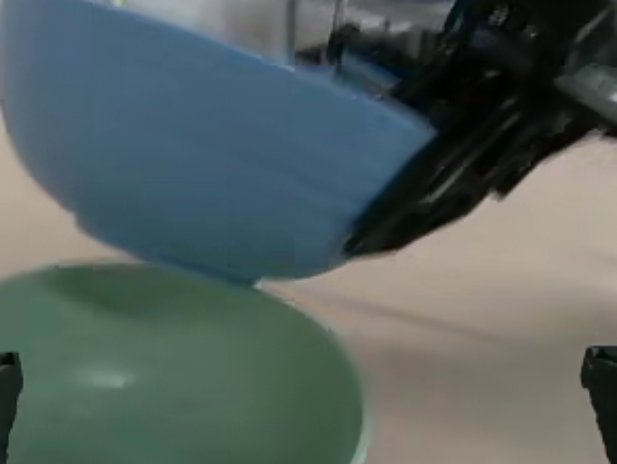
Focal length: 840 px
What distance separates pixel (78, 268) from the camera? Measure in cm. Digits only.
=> 28.4
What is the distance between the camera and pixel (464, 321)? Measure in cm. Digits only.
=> 41.8
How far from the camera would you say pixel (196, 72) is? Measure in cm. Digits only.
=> 21.7
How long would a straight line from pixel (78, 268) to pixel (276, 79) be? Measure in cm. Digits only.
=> 11.2
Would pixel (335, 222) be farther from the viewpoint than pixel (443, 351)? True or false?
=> False.
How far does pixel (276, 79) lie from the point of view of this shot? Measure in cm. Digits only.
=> 21.5
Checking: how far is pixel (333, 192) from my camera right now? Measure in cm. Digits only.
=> 23.8
